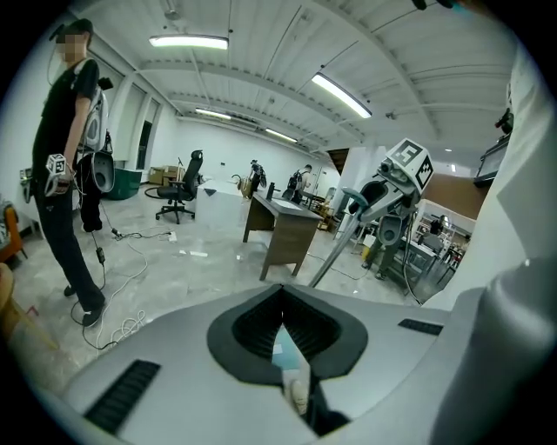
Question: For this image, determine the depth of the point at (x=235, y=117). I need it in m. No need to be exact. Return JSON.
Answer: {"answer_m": 3.8}

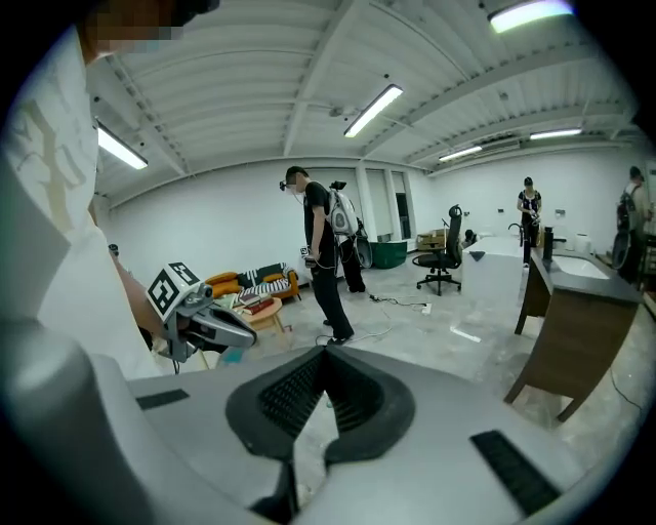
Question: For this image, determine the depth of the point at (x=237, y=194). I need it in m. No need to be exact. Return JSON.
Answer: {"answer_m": 2.5}

